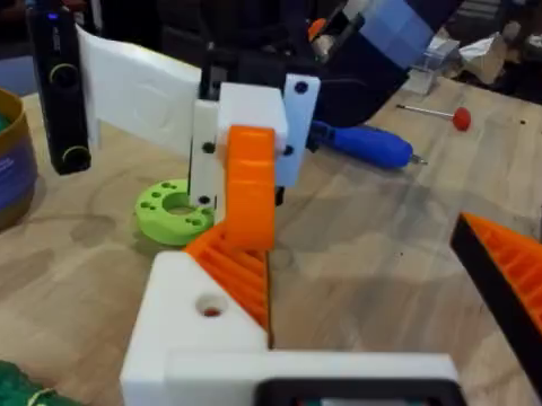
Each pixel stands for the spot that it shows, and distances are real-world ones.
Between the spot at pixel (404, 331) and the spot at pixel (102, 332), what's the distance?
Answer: 247 millimetres
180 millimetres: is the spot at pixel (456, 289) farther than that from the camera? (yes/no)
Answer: Yes
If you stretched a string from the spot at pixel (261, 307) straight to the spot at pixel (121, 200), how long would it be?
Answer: 341 millimetres
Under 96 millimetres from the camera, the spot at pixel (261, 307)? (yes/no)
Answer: No
